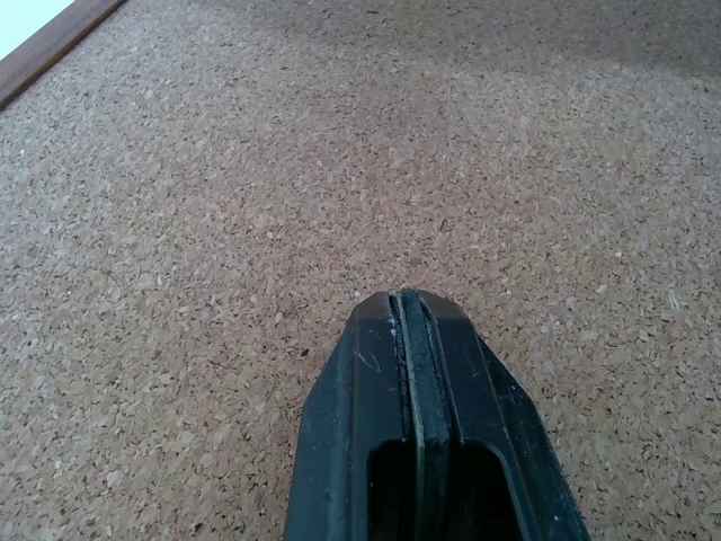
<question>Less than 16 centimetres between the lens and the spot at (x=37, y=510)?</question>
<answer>Yes.</answer>
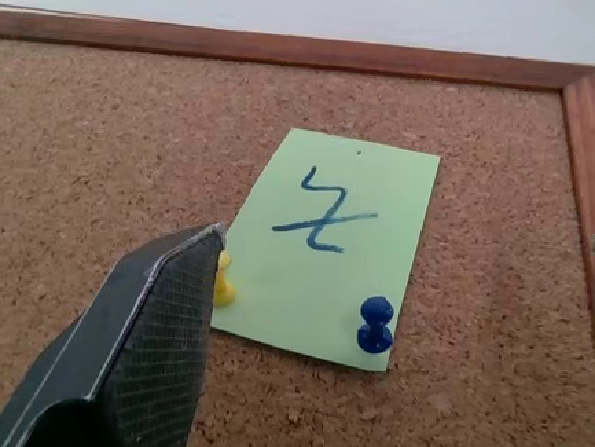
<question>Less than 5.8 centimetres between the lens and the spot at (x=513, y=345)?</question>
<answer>No.</answer>
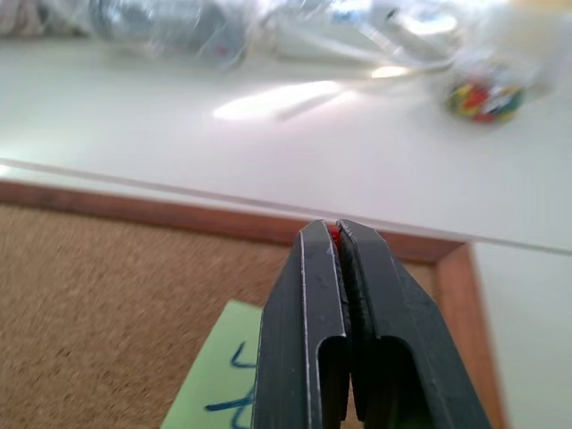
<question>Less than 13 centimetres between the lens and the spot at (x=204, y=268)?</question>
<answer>No.</answer>
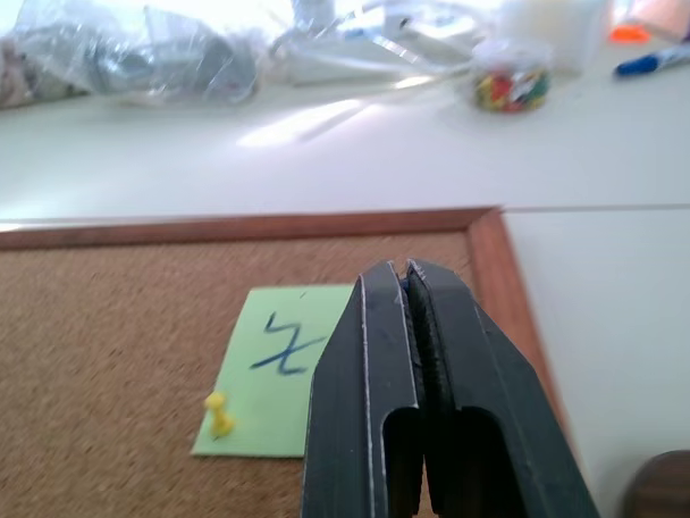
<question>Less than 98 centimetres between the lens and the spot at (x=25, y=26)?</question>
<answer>Yes.</answer>
